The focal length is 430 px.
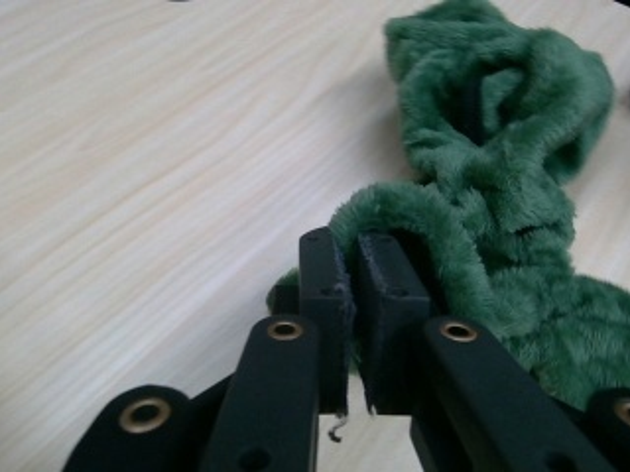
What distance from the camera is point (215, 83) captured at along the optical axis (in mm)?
295

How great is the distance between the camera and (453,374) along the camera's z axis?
63 millimetres

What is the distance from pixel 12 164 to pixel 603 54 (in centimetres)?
42.9

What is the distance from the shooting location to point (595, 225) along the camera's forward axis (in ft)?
0.826

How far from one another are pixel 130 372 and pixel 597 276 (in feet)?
0.805

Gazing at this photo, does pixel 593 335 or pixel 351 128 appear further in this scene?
pixel 351 128

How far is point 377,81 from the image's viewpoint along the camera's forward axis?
0.305m

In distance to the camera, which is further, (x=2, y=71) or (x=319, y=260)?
(x=2, y=71)

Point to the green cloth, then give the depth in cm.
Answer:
(503, 128), 21.9 cm

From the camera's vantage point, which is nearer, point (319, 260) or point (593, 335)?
point (319, 260)

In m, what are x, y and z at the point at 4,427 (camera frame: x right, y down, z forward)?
(-0.133, 0.083, 0.180)

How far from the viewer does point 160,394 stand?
60mm

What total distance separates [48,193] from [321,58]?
0.672ft

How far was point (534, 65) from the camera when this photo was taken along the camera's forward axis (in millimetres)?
218

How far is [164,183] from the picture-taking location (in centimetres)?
24.9

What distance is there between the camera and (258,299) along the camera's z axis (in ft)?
0.707

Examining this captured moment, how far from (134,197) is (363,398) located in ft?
0.542

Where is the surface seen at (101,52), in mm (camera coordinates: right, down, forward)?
(-156, -134, 306)
